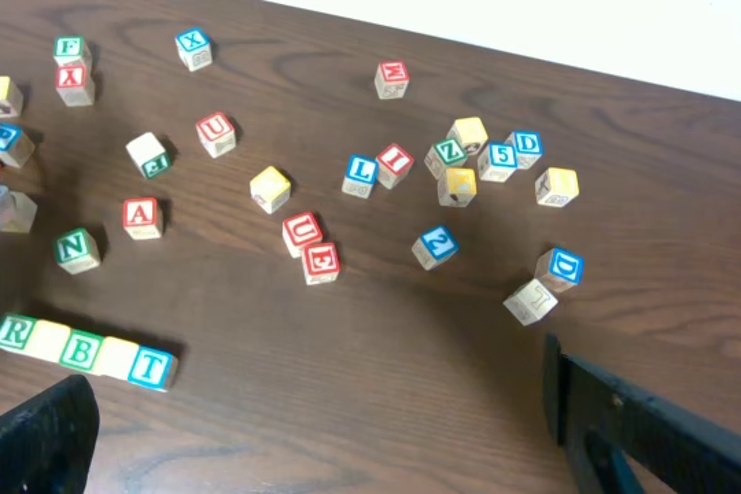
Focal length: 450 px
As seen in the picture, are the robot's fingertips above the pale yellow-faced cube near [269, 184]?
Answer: No
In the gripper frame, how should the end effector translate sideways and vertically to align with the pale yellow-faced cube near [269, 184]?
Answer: 4.3 cm left; 6.0 cm down
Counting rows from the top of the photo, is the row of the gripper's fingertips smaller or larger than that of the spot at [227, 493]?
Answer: Smaller
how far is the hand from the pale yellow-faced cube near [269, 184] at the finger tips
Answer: Around 36.7 cm
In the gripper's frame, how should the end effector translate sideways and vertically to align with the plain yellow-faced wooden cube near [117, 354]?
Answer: 16.4 cm left; 16.9 cm down
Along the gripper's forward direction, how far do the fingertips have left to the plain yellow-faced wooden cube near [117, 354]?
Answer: Around 22.9 cm
